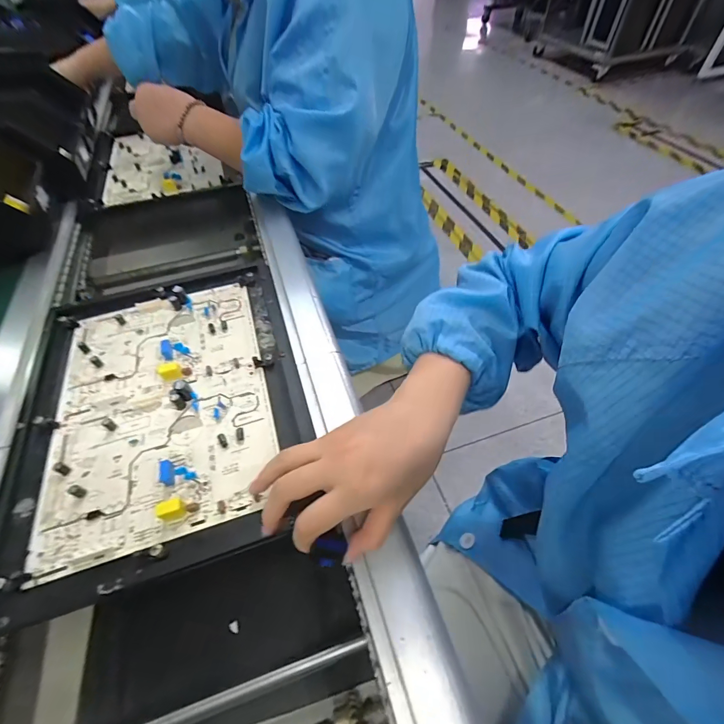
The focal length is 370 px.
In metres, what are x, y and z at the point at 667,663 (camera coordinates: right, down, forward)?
(0.140, 0.139, 0.170)

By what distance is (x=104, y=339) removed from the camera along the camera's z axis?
41.6 cm

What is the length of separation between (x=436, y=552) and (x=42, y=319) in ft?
1.790

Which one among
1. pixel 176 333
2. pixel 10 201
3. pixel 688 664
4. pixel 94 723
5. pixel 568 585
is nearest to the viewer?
pixel 688 664

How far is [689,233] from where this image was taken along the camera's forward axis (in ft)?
0.608

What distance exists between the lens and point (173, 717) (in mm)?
280

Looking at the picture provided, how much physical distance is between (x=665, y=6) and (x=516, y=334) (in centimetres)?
160.8

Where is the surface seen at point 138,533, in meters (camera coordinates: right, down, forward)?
(-0.174, 0.134, 0.289)

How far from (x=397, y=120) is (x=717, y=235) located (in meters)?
0.518

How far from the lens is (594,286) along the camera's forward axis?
0.217 m

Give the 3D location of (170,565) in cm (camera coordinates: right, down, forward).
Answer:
(-13.9, 14.8, 26.9)

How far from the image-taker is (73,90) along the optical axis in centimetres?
67.5

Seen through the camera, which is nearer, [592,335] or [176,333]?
[592,335]

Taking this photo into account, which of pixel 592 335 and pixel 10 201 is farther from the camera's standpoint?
pixel 10 201

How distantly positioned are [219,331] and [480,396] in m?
0.287

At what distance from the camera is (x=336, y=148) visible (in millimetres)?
479

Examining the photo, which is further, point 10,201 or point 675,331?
point 10,201

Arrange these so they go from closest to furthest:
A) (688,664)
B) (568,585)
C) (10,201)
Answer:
1. (688,664)
2. (568,585)
3. (10,201)

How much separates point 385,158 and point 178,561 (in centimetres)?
62.0

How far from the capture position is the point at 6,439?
1.112 ft

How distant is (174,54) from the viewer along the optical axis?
0.726 metres

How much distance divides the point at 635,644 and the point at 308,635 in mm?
254

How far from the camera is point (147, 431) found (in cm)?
34.3
